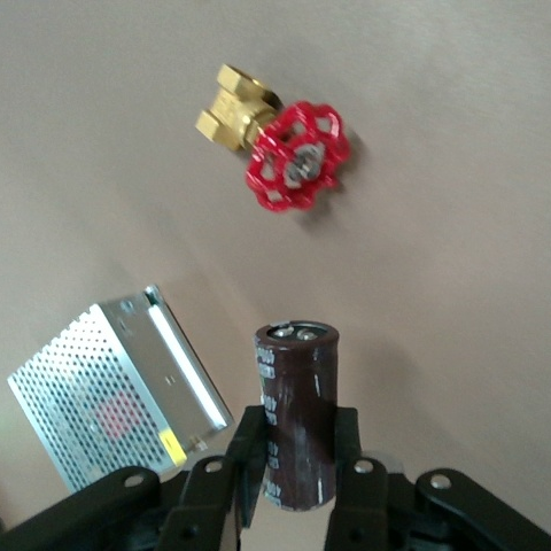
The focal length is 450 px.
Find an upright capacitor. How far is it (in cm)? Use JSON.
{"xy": [296, 413], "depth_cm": 15.0}
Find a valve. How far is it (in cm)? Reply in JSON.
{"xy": [284, 149], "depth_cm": 17.7}
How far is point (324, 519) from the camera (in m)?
0.261
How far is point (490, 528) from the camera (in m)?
0.093
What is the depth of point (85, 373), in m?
0.257
